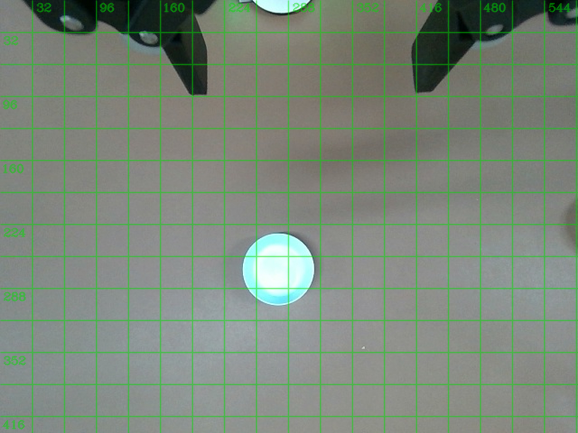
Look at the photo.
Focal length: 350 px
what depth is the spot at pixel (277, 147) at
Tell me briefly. It's 67.1 centimetres away.
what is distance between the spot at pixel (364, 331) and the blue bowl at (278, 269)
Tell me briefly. 18.5 centimetres or so.
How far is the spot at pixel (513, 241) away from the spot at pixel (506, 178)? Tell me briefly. Close to 12.1 centimetres.
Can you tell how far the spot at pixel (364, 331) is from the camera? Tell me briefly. Looks like 60.9 centimetres.
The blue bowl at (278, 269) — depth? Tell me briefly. Approximately 62.2 centimetres.
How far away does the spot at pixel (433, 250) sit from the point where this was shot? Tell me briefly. It's 63.6 centimetres away.
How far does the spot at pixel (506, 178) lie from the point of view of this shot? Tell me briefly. Maybe 66.2 centimetres.
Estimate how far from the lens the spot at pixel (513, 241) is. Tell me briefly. Looks like 63.9 centimetres.
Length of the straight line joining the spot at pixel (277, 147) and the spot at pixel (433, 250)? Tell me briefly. About 34.7 centimetres.
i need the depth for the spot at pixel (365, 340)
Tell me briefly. It's about 60.6 centimetres away.
